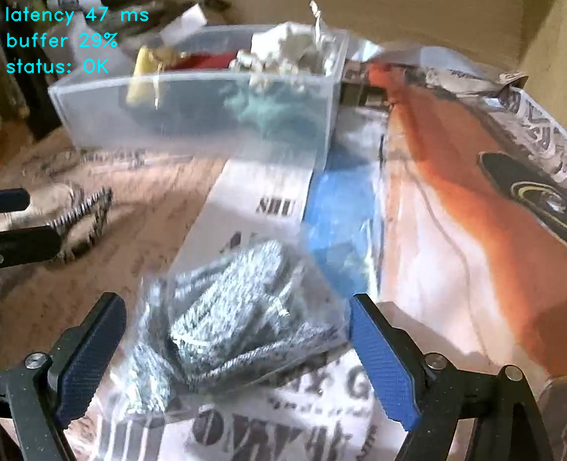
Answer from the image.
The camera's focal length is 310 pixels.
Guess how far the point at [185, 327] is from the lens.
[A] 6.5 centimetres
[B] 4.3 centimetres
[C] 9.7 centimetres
C
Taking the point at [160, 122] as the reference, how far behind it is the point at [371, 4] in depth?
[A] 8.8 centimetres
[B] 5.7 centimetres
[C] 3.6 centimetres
A
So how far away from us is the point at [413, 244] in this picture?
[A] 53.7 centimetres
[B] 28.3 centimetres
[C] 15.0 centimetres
C
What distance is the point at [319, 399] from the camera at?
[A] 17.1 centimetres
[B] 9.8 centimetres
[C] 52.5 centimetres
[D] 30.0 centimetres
B
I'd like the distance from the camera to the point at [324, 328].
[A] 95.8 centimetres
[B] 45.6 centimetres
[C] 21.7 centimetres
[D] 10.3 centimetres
D
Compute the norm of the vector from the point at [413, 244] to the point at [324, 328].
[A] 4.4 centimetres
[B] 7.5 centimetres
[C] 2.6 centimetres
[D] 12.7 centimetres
B
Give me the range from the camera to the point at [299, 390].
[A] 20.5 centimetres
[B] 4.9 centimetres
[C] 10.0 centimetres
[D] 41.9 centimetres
C
